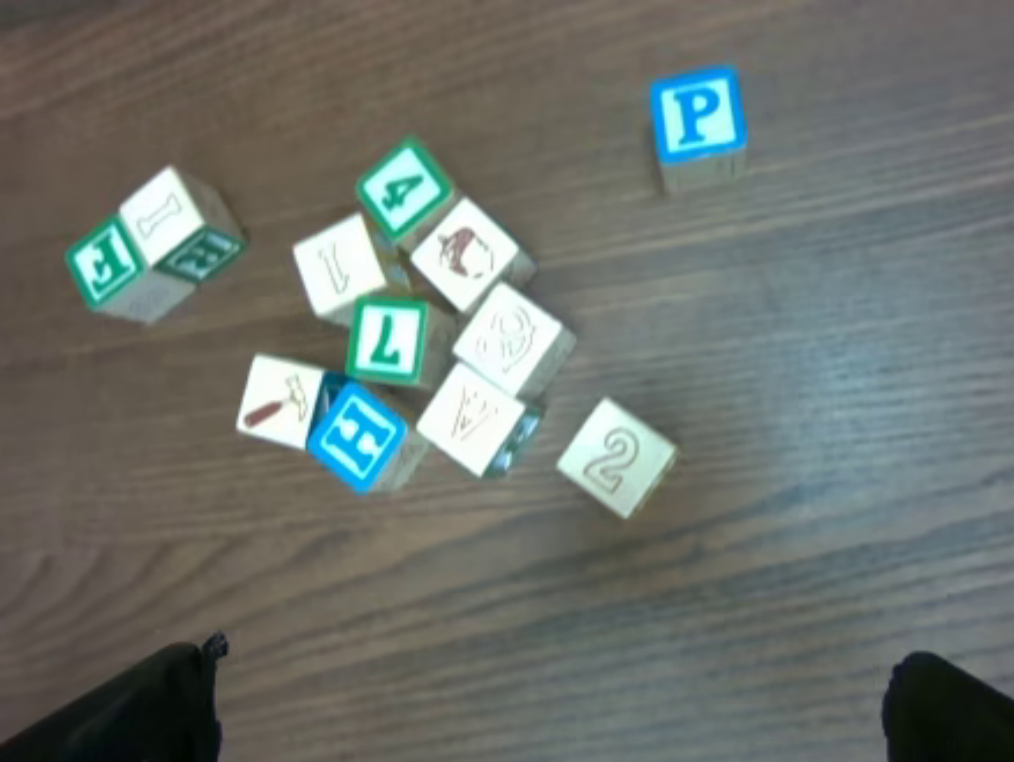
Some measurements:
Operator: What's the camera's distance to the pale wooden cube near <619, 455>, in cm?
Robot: roughly 25.3 centimeters
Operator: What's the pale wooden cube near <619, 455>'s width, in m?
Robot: roughly 0.031 meters
